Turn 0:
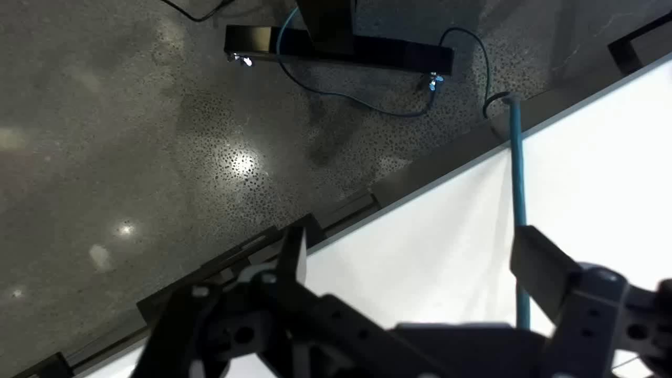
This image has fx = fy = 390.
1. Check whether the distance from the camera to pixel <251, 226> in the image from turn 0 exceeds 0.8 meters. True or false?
True.
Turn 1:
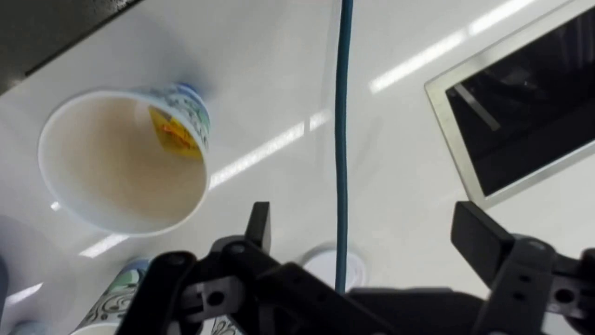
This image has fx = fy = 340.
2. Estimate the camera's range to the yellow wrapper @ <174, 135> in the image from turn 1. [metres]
0.275 meters, roughly.
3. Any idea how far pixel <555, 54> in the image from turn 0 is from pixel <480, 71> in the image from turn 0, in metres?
About 0.215 meters.
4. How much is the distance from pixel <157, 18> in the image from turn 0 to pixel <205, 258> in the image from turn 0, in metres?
The distance is about 0.747 meters.
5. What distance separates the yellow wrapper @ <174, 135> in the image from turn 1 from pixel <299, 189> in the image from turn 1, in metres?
Just about 0.159 meters.
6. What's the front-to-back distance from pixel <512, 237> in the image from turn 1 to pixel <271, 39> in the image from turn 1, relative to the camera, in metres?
Approximately 0.198 meters.
